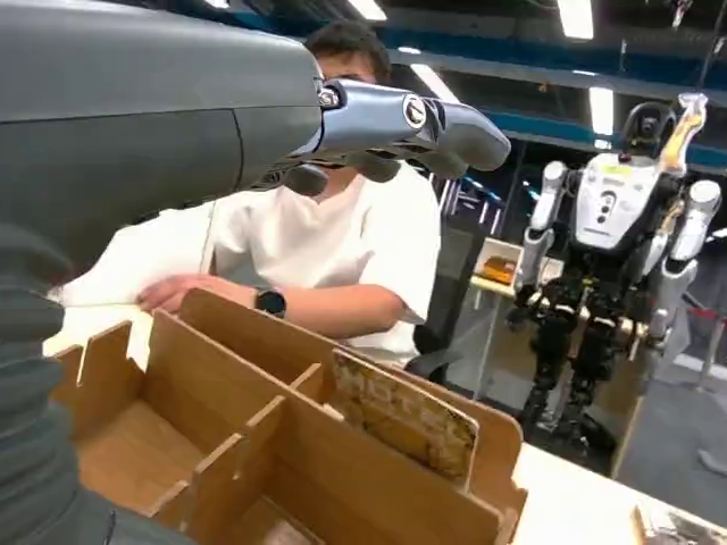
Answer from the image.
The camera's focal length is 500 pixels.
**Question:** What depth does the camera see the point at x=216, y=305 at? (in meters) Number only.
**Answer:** 0.267

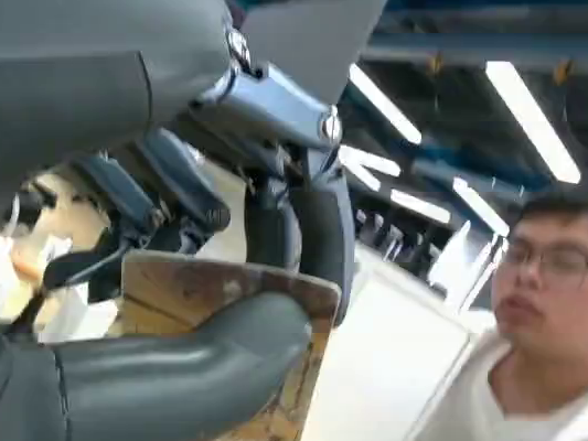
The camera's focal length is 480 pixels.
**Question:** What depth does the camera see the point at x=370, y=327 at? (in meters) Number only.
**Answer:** 0.464

